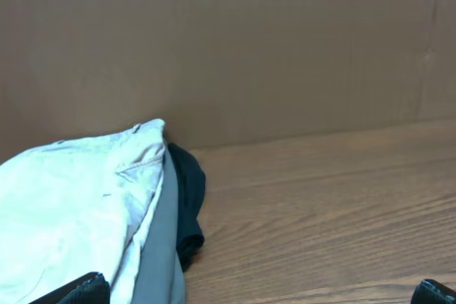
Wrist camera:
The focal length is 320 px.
1. Would the fingertips stop short of being level with the black garment at <190, 175> if the gripper moved 21 cm the way it points?
Yes.
2. To keep away from the black garment at <190, 175>, should the gripper head left or head right?
right
